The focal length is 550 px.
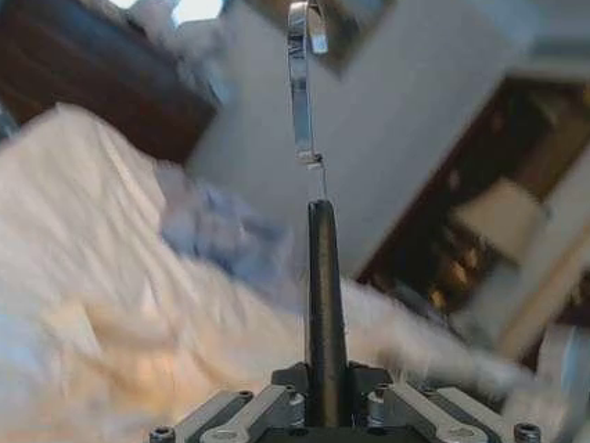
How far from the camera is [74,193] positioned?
99.1cm

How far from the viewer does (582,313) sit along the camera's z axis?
2.26 meters

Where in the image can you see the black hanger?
[323,317]

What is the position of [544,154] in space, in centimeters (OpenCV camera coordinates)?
(138.7, -37.0, 303.9)

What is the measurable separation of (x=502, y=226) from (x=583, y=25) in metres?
1.63

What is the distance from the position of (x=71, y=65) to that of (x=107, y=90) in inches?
8.04

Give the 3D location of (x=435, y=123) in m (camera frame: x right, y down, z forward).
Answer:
(0.990, -0.683, 3.884)

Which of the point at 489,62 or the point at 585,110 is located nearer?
the point at 585,110

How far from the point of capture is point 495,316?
2724 mm

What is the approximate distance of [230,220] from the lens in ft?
4.00

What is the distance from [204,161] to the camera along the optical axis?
11.801 feet

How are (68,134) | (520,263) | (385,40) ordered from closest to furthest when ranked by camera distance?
(68,134) → (520,263) → (385,40)

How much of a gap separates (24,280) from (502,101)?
374.2 cm

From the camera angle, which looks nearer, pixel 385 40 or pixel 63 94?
pixel 63 94

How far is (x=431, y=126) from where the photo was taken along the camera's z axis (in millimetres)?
3881

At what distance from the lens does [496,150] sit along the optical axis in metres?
3.84

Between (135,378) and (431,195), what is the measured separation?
11.498 feet

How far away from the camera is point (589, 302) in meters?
2.26
